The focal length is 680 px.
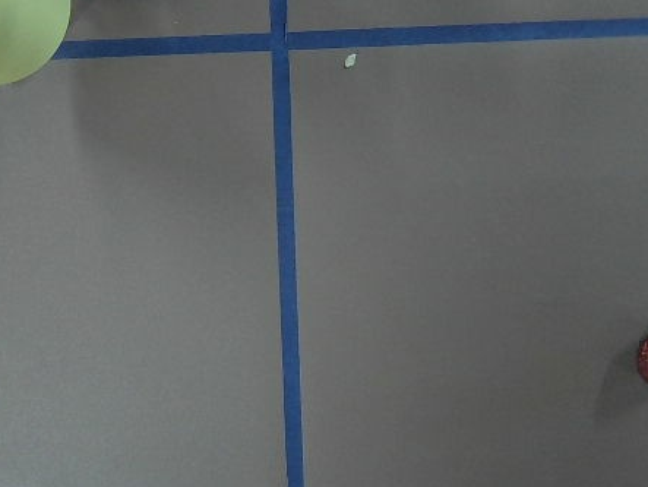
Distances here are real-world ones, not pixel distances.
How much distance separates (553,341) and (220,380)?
19.0cm

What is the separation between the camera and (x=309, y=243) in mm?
383

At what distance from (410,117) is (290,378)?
0.531 ft

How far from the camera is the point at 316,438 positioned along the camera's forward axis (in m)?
0.395

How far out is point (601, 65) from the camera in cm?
37.6

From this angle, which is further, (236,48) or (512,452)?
(512,452)

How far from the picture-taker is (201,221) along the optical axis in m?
0.380

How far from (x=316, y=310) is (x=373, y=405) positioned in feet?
0.210

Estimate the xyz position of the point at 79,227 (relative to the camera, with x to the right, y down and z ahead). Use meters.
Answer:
(-0.138, -0.009, 0.379)

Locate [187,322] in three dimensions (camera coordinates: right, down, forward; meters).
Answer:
(-0.078, 0.045, 0.386)

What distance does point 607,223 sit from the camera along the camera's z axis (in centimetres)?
38.6

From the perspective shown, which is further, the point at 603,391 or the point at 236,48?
the point at 603,391

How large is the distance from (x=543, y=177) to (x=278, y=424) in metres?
0.204

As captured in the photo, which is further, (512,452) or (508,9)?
(512,452)

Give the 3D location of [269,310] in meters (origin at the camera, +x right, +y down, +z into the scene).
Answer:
(-0.031, 0.038, 0.387)

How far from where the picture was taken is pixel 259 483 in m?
0.397

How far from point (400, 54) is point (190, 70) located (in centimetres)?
11.5

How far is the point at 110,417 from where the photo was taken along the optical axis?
39.1 centimetres

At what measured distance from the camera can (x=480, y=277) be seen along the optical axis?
38.7 centimetres

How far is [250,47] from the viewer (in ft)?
1.216

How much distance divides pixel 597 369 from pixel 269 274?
193 mm
